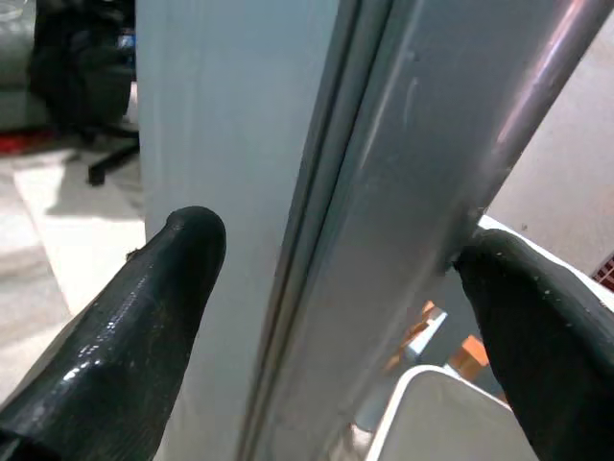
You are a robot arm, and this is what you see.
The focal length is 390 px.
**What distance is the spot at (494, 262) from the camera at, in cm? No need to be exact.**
9 centimeters from the camera.

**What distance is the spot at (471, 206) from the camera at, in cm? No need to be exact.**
8 centimeters from the camera.

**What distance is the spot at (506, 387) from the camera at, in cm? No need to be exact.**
8 centimeters from the camera.

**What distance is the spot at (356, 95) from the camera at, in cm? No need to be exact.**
7 centimeters from the camera.

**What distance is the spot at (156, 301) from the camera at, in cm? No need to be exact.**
6 centimeters from the camera.

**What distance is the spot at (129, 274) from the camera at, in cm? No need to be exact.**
7 centimeters from the camera.

